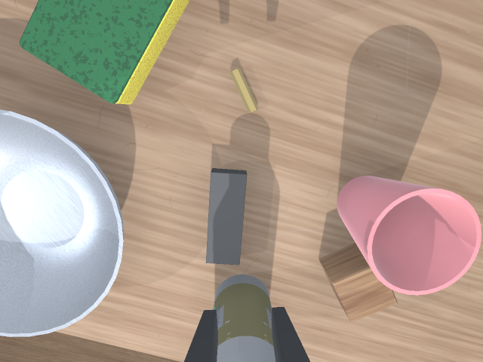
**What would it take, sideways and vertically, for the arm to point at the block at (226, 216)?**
Left 0.013 meters, up 0.008 meters

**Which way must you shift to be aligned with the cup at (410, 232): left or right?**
Right

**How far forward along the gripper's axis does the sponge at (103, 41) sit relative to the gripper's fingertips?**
0.101 meters

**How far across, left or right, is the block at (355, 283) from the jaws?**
Right 0.094 meters

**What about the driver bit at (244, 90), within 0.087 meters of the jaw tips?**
No

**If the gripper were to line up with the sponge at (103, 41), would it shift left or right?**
Left

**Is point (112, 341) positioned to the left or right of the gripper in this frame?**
Left

